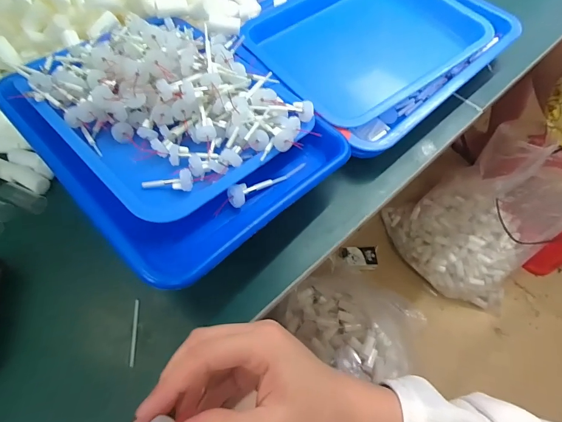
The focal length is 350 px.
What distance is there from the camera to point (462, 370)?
3.573 ft

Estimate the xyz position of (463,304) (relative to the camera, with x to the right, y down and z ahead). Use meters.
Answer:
(0.550, 0.284, 1.088)

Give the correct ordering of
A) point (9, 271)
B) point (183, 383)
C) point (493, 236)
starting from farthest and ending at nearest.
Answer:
point (493, 236), point (9, 271), point (183, 383)

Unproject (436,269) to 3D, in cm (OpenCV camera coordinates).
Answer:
(43.8, 16.6, 101.6)

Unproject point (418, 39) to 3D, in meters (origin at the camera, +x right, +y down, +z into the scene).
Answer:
(0.190, -0.240, 0.499)

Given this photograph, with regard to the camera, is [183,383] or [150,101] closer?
[183,383]

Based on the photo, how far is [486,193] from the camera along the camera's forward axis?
1033mm

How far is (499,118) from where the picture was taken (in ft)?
3.866

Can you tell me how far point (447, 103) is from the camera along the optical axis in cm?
47.2

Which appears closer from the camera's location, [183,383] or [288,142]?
[183,383]

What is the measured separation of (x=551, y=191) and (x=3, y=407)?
3.745 ft

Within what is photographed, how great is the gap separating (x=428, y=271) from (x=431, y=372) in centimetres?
31.2

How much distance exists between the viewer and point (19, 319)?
33.1 cm

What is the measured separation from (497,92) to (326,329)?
57.6 centimetres

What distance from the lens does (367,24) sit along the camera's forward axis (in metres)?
0.509

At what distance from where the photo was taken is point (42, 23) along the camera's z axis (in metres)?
0.429

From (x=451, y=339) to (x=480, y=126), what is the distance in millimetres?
775

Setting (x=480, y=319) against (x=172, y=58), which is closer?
(x=172, y=58)

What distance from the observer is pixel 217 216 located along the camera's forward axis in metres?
0.323

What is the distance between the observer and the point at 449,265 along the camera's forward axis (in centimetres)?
100.8

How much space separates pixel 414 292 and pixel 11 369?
100.5cm

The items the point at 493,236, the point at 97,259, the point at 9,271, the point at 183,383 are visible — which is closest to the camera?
the point at 183,383

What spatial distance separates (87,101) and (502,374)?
128.9cm
